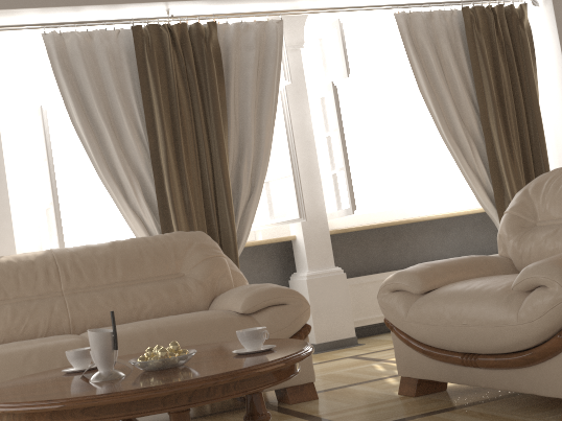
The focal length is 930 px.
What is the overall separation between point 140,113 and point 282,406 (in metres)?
2.15

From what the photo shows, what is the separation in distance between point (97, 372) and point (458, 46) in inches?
172

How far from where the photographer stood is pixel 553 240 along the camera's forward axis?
12.8 feet

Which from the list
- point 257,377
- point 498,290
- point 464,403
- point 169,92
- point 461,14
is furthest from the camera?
point 461,14

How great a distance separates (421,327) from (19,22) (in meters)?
3.12

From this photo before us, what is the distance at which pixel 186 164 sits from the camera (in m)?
5.63

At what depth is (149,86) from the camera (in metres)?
5.57

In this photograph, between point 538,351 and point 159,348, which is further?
point 538,351

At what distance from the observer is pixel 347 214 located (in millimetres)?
6386

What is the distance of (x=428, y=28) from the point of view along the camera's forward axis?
254 inches

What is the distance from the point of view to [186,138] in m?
5.64

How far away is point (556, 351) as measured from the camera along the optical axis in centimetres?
320

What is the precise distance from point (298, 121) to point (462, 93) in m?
1.16

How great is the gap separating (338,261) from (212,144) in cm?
161

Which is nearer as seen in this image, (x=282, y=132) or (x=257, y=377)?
(x=257, y=377)

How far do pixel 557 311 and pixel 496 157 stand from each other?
11.4 ft

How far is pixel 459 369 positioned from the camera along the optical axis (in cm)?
377

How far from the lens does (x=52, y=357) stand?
392 centimetres

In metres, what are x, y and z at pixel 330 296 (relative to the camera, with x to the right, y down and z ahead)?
(0.33, 0.58, 6.32)

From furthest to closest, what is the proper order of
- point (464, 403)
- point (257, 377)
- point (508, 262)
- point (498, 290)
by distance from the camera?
point (508, 262)
point (464, 403)
point (498, 290)
point (257, 377)

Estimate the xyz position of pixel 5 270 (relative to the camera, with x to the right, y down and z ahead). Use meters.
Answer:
(-1.36, 0.30, 4.52)

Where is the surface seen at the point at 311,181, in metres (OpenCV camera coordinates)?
(0.21, -0.20, 6.40)

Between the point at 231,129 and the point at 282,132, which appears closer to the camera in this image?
the point at 231,129
